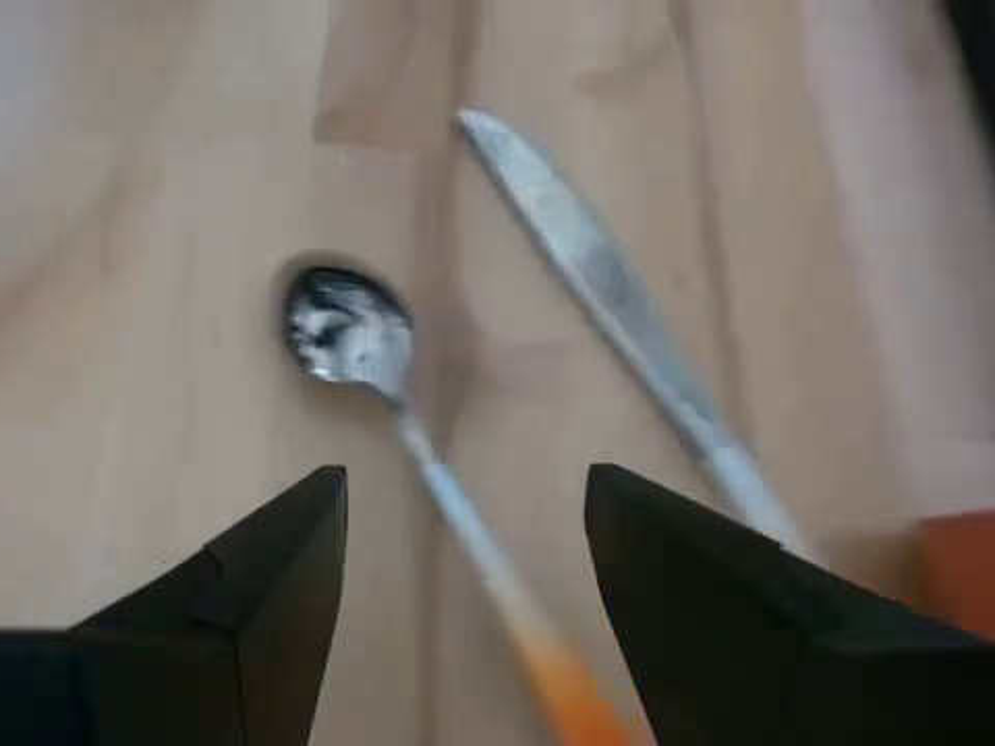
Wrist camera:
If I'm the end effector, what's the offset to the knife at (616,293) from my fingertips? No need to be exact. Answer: 5 cm to the right, 1 cm up, 10 cm forward
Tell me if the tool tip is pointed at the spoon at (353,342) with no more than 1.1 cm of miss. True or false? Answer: false
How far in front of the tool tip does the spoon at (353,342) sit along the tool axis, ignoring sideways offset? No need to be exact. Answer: about 7 cm
